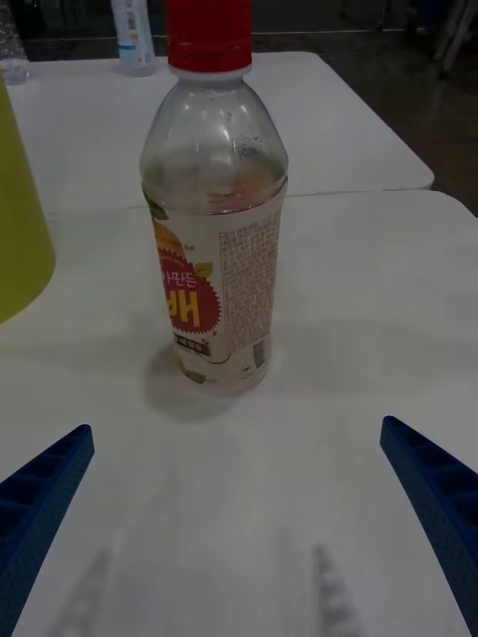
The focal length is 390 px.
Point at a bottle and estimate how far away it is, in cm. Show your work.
Pixel: (215, 199)
Endpoints: (144, 195), (284, 195)
Apparent size = 284 - 144 = 140 px
Actual size ~ 6.1 cm
Depth = focal length * actual size / apparent size = 390 * 6.1 / 140 = 17.0 cm
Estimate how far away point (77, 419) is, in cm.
24.7
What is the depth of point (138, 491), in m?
0.22
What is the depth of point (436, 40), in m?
3.39
